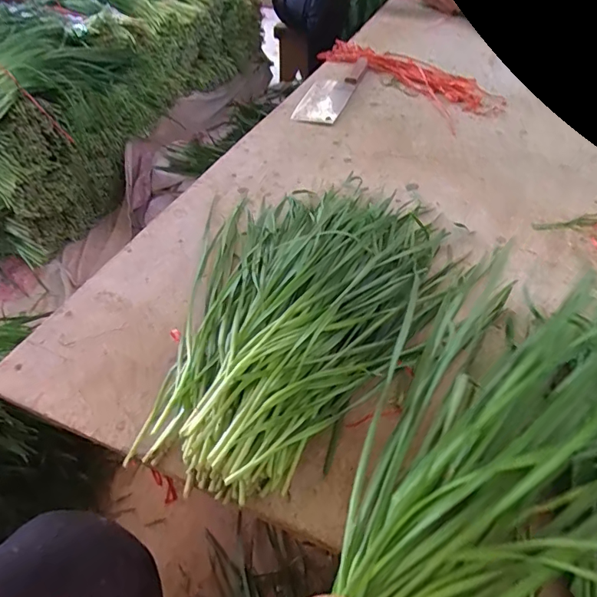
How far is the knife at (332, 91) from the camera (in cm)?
94.3
